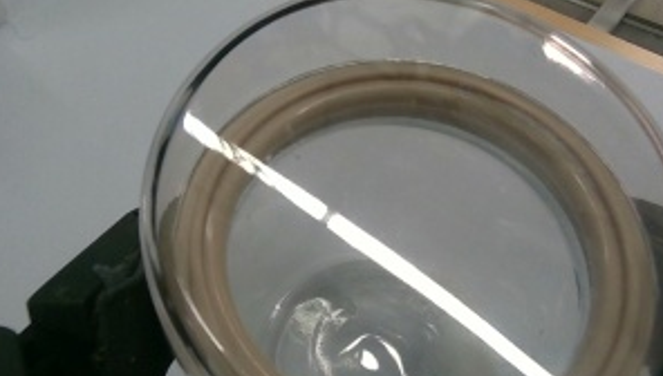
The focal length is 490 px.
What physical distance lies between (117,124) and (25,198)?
4.9 cm

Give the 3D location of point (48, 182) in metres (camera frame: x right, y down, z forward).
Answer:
(-0.118, -0.002, 0.207)

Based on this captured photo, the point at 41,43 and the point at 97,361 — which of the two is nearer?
the point at 97,361

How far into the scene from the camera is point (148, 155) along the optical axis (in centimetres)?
21.3

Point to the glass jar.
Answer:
(419,236)

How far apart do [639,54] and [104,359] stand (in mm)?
312

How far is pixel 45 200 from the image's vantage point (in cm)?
20.2

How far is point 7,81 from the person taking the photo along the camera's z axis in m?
0.243

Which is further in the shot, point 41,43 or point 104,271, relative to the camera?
point 41,43

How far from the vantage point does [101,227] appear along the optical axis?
194mm

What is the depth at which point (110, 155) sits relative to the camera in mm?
216

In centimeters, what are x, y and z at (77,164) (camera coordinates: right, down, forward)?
(-10.9, -1.0, 21.3)

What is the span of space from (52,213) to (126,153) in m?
0.038

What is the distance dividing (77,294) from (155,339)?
1.7 centimetres

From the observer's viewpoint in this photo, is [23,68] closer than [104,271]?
No

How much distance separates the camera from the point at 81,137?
0.223 metres

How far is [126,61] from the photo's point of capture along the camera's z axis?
0.254 meters

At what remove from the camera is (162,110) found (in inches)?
9.16
